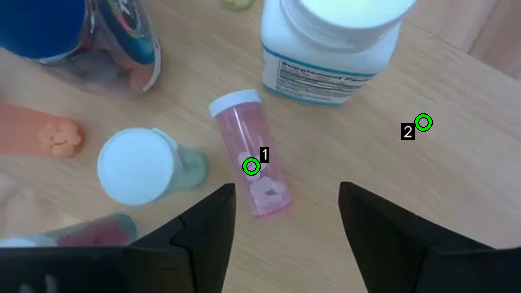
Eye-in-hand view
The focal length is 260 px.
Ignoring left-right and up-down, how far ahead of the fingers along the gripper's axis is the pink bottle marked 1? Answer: The pink bottle marked 1: 2.7 cm.
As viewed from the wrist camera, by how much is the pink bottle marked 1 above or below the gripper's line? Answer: Offset is 0.1 cm up.
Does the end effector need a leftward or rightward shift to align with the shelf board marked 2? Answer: Right, judging by the image.
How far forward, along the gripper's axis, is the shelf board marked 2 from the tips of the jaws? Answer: 5.0 cm more.
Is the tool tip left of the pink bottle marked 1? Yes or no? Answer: No.
